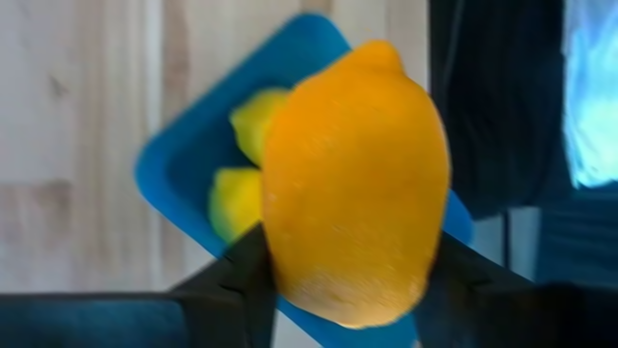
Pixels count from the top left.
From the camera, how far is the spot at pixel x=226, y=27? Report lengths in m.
about 0.210 m

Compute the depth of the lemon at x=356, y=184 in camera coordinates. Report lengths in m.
about 0.070 m

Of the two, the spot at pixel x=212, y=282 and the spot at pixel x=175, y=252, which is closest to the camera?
the spot at pixel x=212, y=282

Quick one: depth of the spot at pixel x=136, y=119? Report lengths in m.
about 0.184 m

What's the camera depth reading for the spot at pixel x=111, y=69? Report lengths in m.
about 0.178 m

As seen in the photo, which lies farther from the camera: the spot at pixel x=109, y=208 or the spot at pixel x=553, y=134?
the spot at pixel x=553, y=134

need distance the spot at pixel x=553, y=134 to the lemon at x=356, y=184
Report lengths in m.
about 0.499 m

